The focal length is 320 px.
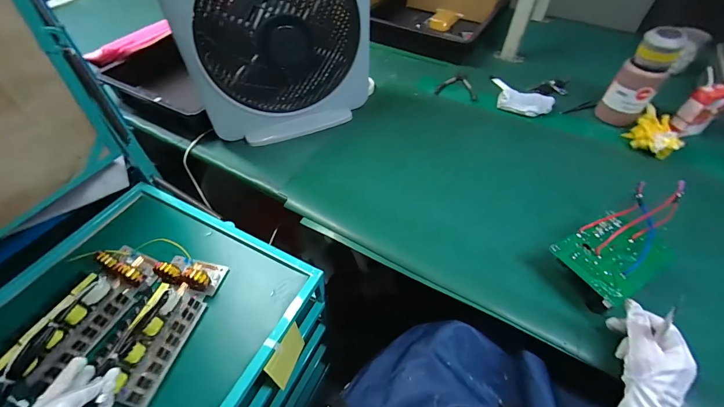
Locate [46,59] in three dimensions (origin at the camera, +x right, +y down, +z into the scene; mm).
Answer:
(-513, -234, 527)

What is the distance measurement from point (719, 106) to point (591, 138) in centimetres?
22.4

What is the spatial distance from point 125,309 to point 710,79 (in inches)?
50.06

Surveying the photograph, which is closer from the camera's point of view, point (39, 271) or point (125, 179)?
point (39, 271)

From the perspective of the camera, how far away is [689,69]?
32.85 inches

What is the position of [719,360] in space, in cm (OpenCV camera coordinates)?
(48.2, 21.1, 43.8)

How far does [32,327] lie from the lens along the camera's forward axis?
0.543 metres

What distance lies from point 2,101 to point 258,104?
39.0 centimetres

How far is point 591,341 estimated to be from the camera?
1.538ft

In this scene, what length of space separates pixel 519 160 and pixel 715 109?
0.387 m

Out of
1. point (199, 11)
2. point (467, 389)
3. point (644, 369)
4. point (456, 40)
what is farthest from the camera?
point (456, 40)

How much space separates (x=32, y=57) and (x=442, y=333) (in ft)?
2.571

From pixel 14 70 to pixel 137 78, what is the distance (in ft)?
1.278

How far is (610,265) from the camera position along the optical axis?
1.560 feet

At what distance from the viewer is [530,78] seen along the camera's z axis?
1.008 metres

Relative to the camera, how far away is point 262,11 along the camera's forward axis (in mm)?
571

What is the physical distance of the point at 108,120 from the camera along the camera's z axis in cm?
67.2

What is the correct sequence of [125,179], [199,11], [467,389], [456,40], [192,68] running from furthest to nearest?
[456,40]
[125,179]
[192,68]
[199,11]
[467,389]

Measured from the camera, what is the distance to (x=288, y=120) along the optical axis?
2.467 ft

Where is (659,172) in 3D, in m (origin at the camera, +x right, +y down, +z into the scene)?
(0.597, -0.062, 0.652)

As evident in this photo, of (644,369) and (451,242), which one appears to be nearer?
(644,369)

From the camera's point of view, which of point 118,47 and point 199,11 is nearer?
point 199,11

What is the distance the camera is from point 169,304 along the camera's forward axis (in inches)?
23.80
